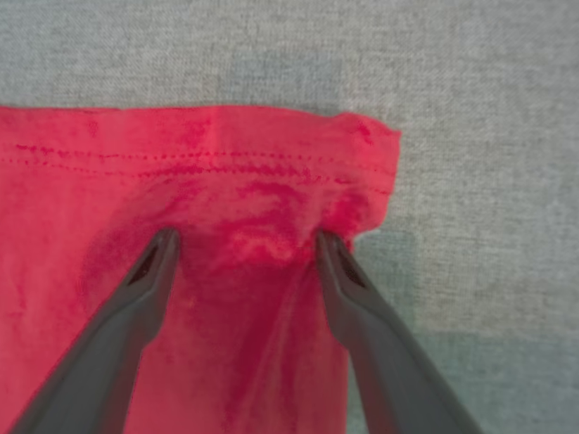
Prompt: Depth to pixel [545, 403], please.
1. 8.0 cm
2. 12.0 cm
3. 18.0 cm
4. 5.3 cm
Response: 2.

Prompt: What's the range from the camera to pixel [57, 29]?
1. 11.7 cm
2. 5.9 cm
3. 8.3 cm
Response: 1.

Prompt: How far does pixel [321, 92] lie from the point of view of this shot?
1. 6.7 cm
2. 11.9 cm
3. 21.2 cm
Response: 2.

